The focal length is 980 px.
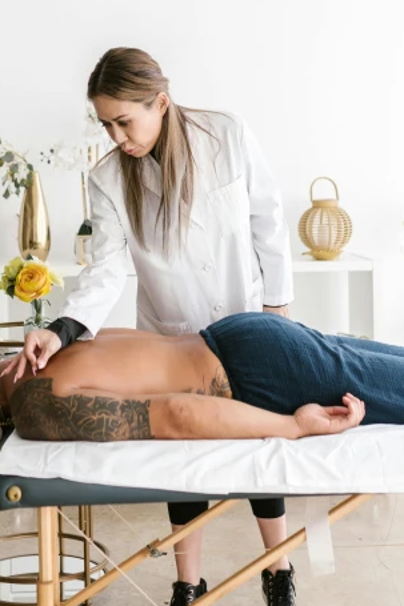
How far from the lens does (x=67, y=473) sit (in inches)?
61.9

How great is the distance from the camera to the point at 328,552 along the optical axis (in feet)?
5.69

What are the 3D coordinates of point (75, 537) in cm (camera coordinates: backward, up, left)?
(-256, -61, 33)

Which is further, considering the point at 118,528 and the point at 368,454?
the point at 118,528

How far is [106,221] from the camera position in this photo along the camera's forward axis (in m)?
2.10

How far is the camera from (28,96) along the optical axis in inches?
139

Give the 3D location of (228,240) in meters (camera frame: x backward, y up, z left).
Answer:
(-2.12, 0.14, -0.06)

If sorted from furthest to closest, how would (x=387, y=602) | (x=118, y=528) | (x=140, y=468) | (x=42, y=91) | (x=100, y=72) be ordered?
1. (x=42, y=91)
2. (x=118, y=528)
3. (x=387, y=602)
4. (x=100, y=72)
5. (x=140, y=468)

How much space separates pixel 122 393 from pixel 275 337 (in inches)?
12.0

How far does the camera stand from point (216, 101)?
360cm

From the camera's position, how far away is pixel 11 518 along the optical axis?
9.88 feet

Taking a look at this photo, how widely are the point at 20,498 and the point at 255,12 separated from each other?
8.16 feet

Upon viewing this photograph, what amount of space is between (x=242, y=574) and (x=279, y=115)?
7.52 ft

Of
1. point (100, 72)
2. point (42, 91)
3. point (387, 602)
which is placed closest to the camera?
point (100, 72)

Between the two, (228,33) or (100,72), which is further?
(228,33)

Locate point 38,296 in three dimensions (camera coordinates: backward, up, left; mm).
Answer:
(-2416, 16, 406)

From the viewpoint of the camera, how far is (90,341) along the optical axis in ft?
6.12

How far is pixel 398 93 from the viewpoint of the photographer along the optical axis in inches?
145

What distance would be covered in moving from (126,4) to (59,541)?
1.96 metres

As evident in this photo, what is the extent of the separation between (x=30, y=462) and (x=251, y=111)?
90.6 inches

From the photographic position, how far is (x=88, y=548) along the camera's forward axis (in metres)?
2.35

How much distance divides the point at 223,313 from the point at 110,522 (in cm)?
114

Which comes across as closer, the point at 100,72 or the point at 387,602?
the point at 100,72
